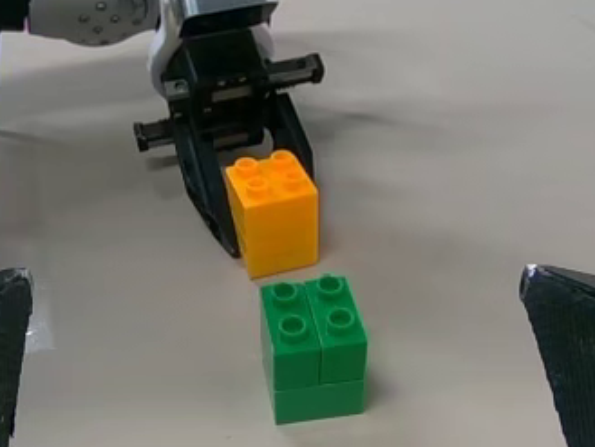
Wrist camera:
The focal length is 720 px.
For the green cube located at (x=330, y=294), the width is 1.4cm.
